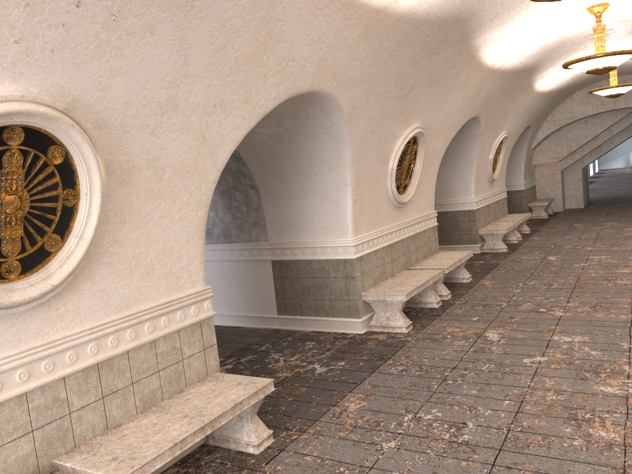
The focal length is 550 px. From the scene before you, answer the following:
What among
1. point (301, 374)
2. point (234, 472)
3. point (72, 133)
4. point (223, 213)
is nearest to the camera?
point (72, 133)

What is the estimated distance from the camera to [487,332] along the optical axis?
6.50m

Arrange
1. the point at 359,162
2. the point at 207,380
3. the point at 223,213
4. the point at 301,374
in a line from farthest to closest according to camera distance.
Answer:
the point at 223,213 > the point at 359,162 > the point at 301,374 > the point at 207,380

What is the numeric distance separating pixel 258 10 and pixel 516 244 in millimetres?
10431

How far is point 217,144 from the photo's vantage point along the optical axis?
4.37m

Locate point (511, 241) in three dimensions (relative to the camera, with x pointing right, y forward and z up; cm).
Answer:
(463, 1299, -10)

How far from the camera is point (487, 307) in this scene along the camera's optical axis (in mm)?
7585

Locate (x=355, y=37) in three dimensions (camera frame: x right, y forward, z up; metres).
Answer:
(0.37, 5.10, 1.86)

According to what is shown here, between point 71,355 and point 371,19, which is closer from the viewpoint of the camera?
point 71,355

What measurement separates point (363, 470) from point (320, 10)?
3.49 meters

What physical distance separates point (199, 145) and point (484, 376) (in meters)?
3.36

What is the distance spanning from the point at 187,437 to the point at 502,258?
355 inches

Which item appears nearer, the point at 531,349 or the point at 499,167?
the point at 531,349

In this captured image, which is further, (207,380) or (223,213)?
(223,213)

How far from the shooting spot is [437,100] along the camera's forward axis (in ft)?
26.5

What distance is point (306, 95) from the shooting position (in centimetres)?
543

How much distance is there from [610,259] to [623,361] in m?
5.38

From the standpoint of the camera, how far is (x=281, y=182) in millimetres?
7161

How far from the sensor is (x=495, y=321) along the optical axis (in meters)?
6.91

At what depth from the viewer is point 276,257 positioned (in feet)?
24.7

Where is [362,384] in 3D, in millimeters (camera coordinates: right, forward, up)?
(452, 5303, -1432)

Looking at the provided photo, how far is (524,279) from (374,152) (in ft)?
12.6

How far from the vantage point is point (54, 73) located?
2955mm
